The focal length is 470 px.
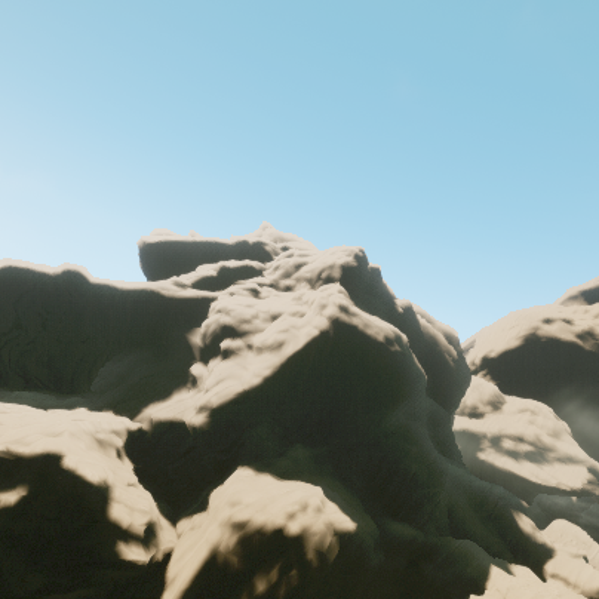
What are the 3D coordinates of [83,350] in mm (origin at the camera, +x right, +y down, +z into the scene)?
(-20598, 5363, 47866)

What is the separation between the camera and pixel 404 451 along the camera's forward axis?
4010 cm

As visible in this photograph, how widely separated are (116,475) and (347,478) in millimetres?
17355

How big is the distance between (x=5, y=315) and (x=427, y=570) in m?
41.9

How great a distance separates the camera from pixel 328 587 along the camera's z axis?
994 inches

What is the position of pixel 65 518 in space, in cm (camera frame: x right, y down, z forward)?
(-1174, 1118, 2385)

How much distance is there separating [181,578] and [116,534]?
4.14m

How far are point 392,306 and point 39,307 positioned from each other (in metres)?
39.3

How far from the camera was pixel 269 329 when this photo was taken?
4383 cm

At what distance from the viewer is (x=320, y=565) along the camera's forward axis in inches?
967

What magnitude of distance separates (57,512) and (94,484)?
8.75ft

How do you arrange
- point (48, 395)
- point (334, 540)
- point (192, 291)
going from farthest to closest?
point (192, 291)
point (48, 395)
point (334, 540)

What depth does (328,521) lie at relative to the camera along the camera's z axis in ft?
88.6

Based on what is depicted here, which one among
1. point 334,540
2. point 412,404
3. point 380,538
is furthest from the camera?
point 412,404

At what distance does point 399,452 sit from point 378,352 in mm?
9389

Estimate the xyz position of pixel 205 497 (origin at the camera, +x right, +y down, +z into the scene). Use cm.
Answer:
(-615, 1315, 3037)

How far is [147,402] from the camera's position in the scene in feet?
123

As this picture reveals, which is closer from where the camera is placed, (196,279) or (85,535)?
(85,535)

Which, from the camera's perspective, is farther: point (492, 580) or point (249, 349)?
point (249, 349)

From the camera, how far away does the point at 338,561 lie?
2622 centimetres

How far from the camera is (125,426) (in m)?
34.0

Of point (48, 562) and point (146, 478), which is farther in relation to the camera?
point (146, 478)

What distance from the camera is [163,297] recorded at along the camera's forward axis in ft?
156
